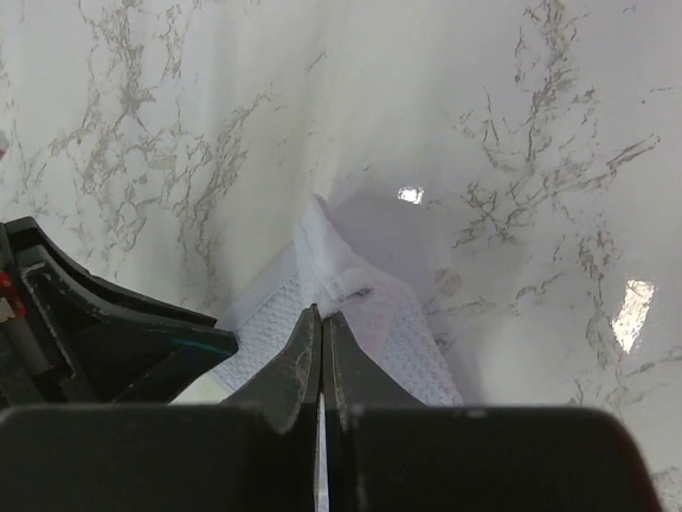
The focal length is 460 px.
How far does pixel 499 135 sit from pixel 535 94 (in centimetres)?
2.1

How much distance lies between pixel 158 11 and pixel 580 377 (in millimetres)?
306

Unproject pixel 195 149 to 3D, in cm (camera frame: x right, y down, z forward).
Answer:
(-8.8, -6.4, 27.8)

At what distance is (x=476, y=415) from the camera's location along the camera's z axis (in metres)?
0.03

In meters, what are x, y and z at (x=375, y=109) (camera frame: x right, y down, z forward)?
(0.017, -0.070, 0.223)

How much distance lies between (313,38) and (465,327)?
0.16 metres

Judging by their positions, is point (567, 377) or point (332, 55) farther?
point (332, 55)

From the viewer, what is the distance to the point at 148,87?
291 millimetres

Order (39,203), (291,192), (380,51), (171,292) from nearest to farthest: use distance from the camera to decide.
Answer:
(380,51)
(291,192)
(171,292)
(39,203)

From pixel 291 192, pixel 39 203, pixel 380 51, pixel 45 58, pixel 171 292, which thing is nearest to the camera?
pixel 380 51

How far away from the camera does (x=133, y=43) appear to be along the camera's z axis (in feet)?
0.96

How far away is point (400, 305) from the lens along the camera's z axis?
213mm

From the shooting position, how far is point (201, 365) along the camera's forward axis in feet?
0.82

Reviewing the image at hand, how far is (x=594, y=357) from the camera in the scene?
19.1cm

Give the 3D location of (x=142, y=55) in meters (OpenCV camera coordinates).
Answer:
(-0.127, -0.129, 0.291)

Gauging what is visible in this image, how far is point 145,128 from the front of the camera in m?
0.30

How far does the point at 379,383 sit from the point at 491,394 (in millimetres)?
142

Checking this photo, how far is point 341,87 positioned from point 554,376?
0.544ft

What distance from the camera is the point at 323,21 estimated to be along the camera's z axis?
231 mm

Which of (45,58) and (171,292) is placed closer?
(171,292)

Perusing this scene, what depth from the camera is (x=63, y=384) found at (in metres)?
0.19

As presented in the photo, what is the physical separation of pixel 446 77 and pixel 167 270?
20.6 centimetres

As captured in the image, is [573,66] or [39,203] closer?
[573,66]
